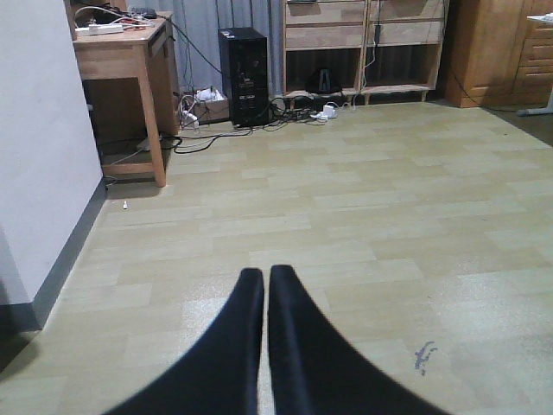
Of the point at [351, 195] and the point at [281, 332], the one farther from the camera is the point at [351, 195].
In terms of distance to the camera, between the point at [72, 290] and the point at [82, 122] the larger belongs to the point at [82, 122].
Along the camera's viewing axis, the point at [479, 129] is 9.2 ft out.
